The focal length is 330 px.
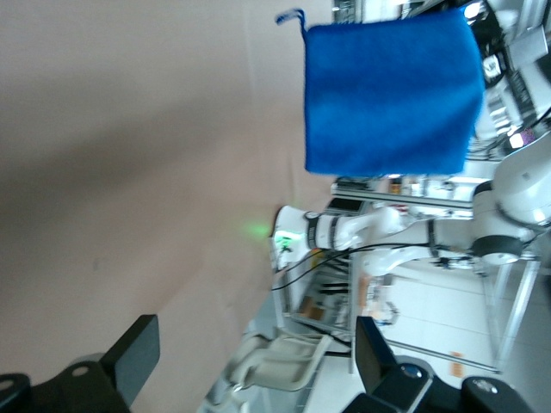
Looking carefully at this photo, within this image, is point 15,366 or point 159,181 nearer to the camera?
point 15,366

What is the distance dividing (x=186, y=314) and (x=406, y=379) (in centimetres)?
70.8

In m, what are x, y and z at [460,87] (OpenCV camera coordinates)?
(0.162, -0.110, 0.295)

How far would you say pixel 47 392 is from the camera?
0.339ft

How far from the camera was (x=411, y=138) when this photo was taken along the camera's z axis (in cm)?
31.5

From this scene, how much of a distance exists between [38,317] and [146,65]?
1.396 feet

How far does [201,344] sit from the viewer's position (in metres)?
0.81

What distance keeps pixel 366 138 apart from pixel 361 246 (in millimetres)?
820

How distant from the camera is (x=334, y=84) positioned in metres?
0.31

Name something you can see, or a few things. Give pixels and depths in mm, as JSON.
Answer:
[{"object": "towel", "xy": [392, 91], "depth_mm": 306}]

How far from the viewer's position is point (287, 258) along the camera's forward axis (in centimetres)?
119.1

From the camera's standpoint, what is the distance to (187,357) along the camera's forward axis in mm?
760

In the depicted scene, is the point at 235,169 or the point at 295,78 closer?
the point at 235,169

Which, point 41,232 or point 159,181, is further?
point 159,181

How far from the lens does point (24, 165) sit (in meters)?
0.41

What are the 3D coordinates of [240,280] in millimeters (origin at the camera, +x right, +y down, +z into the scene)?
(-108, 202, 955)

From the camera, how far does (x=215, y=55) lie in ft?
2.45

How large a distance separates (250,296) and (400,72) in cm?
84.3
